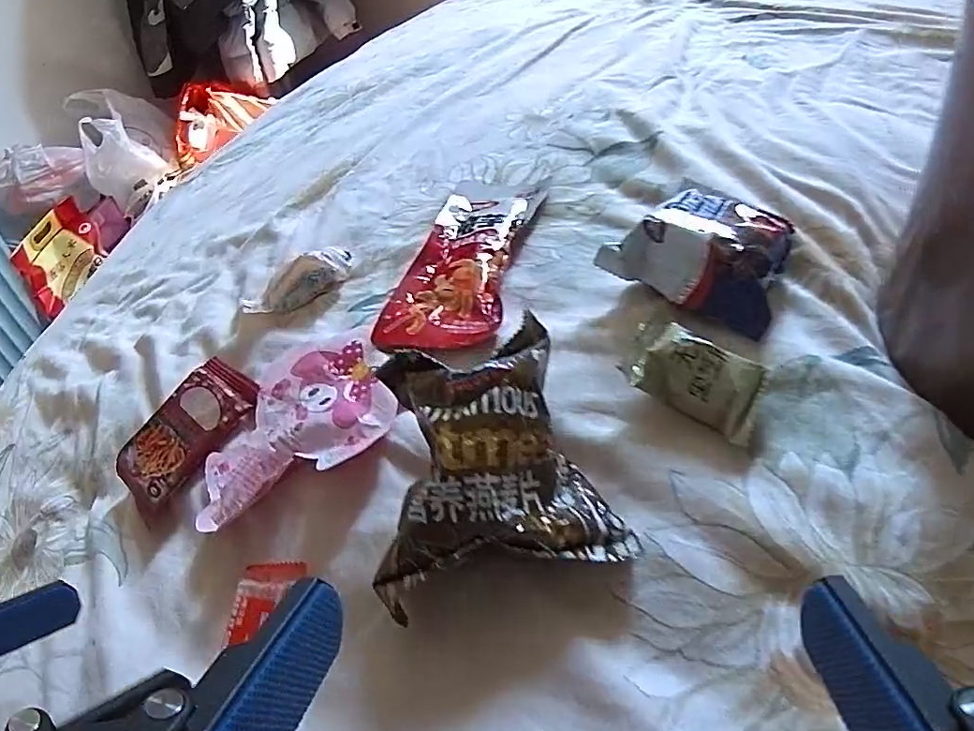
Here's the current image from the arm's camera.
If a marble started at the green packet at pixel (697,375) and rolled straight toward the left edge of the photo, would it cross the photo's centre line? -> Yes.
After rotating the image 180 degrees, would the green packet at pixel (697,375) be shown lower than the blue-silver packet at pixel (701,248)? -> No.
